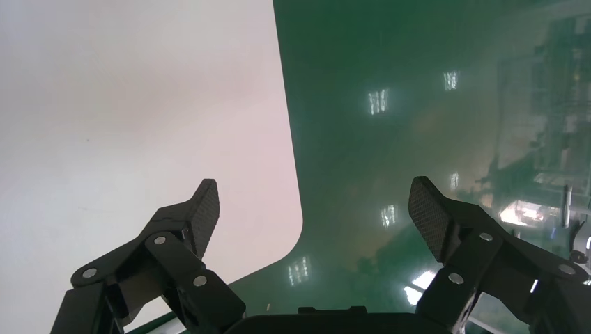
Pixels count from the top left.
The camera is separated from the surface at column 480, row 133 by 0.71m.
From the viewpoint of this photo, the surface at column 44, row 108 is 0.25m away.
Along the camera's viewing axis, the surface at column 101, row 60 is 0.26m out.
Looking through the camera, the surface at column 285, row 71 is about 0.38m away.
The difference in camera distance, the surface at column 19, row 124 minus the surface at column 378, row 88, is -0.24m.
